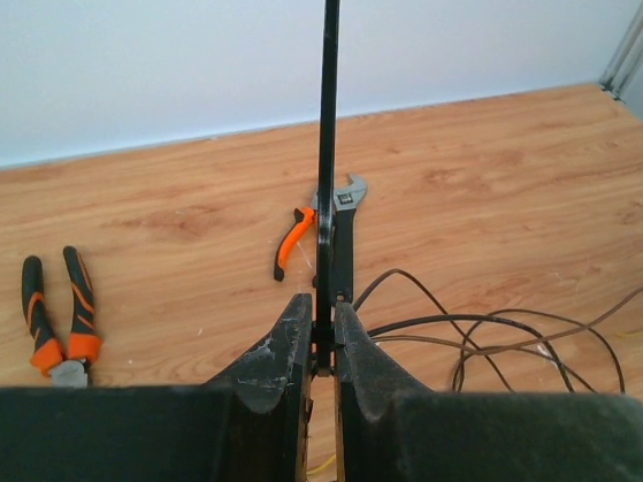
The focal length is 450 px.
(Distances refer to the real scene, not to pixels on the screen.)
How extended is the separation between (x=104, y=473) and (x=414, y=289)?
1.442 ft

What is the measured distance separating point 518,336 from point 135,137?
523 mm

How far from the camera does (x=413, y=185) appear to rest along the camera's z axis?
0.560 meters

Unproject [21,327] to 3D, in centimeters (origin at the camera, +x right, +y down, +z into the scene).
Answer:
(-27.9, 8.0, 41.2)

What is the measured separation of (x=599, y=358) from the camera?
1.341 ft

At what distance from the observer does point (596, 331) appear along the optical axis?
16.71 inches

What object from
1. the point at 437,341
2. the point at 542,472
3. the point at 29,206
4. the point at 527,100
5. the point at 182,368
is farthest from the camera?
the point at 527,100

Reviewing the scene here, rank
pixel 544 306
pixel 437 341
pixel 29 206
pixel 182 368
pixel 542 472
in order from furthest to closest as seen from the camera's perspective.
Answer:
1. pixel 29 206
2. pixel 544 306
3. pixel 437 341
4. pixel 182 368
5. pixel 542 472

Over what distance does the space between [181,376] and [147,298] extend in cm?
9.3

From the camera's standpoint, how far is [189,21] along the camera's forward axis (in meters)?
0.516

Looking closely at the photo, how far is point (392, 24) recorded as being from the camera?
591mm

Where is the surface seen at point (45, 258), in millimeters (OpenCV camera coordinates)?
(-288, 18, 466)

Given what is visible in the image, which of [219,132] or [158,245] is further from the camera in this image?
[219,132]

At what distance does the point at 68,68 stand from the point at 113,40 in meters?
0.062

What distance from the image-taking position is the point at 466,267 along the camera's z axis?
47.5cm

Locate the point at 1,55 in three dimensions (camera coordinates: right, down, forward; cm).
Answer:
(-34.6, -20.0, 48.7)

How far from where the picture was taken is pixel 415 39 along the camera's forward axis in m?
0.618

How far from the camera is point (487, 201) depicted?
545mm

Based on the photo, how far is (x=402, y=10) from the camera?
1.908ft

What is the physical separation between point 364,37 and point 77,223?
42.1cm

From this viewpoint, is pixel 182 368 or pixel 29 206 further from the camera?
pixel 29 206

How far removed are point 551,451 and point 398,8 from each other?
24.98 inches

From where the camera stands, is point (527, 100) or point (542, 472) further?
point (527, 100)
